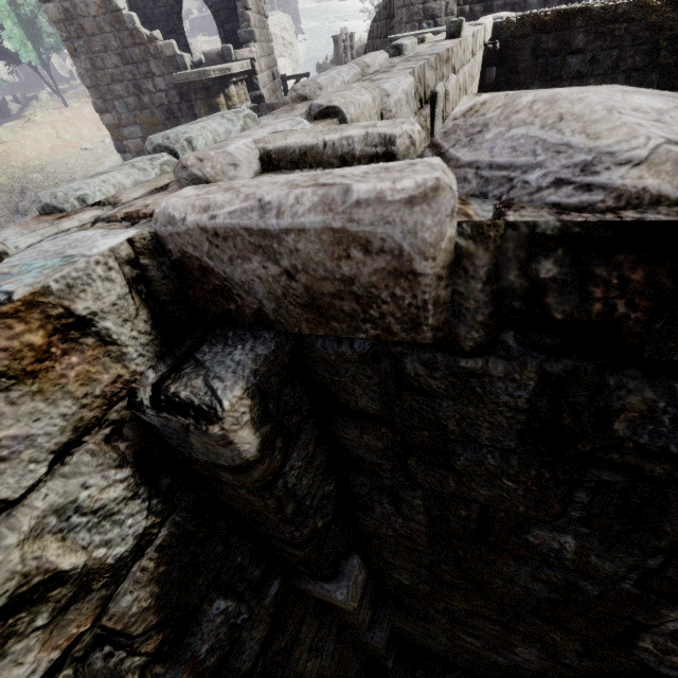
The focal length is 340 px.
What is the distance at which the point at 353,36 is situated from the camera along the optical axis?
41.5 metres

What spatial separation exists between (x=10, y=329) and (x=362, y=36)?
3207 inches

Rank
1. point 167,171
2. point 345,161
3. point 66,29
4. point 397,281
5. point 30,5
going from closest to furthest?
point 397,281 < point 345,161 < point 167,171 < point 66,29 < point 30,5

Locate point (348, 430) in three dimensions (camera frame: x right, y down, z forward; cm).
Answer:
(3, 35, 130)

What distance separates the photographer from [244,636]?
149 centimetres

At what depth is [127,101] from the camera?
12.0 metres

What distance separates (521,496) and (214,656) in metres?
1.32

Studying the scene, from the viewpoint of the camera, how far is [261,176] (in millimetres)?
1095

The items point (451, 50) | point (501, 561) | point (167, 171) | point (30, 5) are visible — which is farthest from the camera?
point (30, 5)

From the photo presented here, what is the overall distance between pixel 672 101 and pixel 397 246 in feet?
1.83

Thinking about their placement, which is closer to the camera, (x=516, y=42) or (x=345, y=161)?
(x=345, y=161)

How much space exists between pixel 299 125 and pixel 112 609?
1.70m

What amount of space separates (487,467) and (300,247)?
3.14 feet

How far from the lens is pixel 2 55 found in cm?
3766

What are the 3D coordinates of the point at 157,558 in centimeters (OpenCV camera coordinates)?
(-54, 65, 100)

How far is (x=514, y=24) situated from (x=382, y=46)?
7.19 meters

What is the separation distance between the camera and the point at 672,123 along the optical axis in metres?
0.58

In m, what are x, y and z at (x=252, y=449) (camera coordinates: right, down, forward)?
(-0.22, 0.29, 0.88)

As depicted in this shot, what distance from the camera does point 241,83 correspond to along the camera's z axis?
37.6ft

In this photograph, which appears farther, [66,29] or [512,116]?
[66,29]

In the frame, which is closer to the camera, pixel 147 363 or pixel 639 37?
pixel 147 363

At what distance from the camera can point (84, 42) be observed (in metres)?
11.0

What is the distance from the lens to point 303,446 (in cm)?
117
